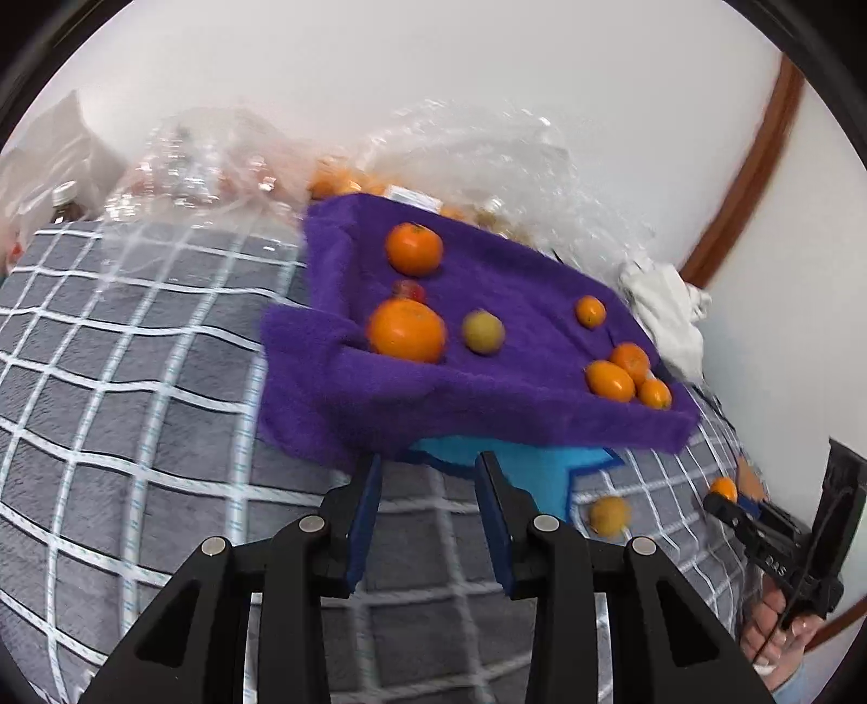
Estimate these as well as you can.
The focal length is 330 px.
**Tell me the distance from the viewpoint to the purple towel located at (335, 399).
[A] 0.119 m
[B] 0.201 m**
A

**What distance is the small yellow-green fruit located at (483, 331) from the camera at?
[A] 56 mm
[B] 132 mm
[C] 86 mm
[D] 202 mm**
D

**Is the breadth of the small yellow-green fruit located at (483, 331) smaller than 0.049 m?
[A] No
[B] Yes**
B

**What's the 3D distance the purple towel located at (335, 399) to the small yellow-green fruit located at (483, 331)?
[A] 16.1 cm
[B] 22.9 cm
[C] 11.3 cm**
C

